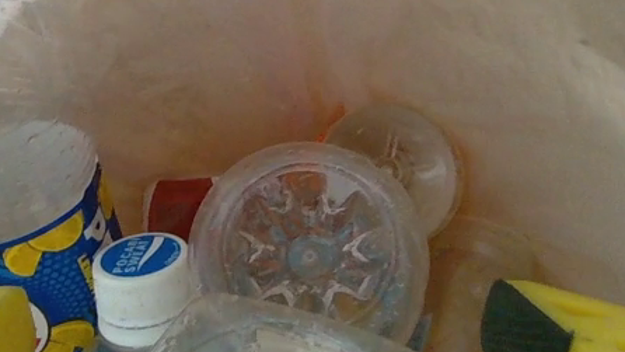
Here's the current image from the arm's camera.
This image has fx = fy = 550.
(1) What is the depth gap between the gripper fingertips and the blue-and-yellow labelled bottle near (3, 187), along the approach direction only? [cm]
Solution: 6.1
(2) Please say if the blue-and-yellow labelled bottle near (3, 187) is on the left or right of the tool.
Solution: left
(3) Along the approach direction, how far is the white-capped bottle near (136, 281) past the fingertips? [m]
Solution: 0.051
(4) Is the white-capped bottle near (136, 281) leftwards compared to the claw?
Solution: yes
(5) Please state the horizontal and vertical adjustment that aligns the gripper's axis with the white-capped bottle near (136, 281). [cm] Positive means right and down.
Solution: -3.4, 4.2
